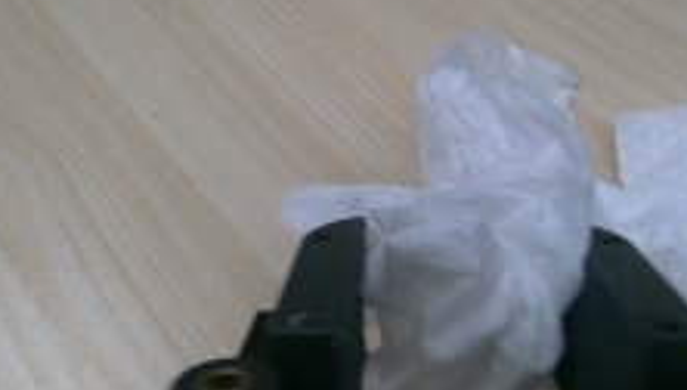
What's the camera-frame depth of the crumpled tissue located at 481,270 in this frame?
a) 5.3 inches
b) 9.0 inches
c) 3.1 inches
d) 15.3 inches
c

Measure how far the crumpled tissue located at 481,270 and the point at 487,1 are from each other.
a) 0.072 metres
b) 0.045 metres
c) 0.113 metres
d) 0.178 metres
c

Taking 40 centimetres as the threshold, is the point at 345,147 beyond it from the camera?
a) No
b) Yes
a

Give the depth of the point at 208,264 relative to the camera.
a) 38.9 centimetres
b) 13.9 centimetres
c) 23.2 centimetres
b

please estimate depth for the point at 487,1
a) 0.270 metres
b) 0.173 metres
b

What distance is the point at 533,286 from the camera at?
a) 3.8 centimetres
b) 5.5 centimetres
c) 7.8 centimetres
c

